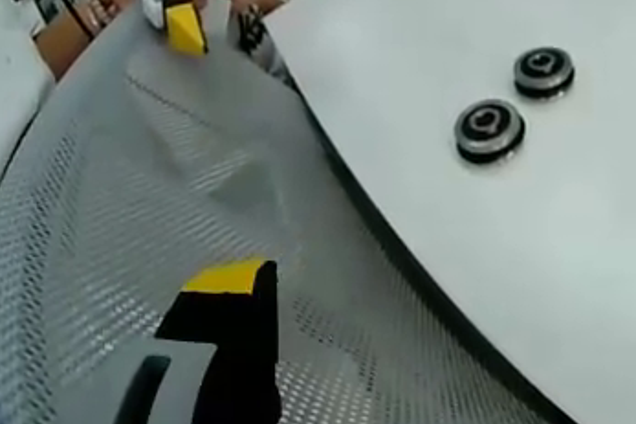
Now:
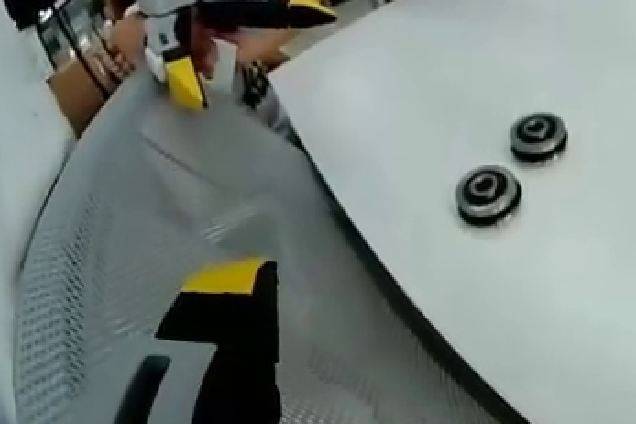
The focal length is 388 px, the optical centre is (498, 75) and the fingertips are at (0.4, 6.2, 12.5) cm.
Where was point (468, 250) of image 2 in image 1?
[467, 190]
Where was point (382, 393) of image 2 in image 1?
[371, 346]
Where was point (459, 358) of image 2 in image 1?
[455, 309]
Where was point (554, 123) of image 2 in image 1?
[561, 58]
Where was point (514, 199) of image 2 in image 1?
[518, 136]
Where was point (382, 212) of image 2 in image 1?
[377, 151]
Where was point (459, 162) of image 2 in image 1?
[458, 98]
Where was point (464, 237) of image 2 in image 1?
[463, 175]
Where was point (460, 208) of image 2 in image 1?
[459, 144]
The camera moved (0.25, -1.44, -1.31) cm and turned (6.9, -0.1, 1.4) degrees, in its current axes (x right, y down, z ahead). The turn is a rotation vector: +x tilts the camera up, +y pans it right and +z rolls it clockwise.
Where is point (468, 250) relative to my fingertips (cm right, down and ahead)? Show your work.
Same point in image 1: (467, 190)
Lens distortion: too large to triangulate
Estimated depth ≈ 22.9 cm
Right of the camera ≈ -1.9 cm
Down from the camera ≈ 11.1 cm
From the fingertips = (right, down, depth) - fingertips = (-1.9, 11.1, 22.9) - (0.4, 6.2, 12.5) = (-2.3, 4.9, 10.4) cm
Would the fingertips close on that exact spot? no
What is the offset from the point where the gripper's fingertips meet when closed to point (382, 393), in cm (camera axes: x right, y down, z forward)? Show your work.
Same point in image 1: (371, 346)
Lens distortion: too large to triangulate
Estimated depth ≈ 14.6 cm
Right of the camera ≈ -6.1 cm
Down from the camera ≈ 16.7 cm
From the fingertips = (right, down, depth) - fingertips = (-6.1, 16.7, 14.6) - (0.4, 6.2, 12.5) = (-6.5, 10.5, 2.1) cm
Would the fingertips close on that exact spot? no
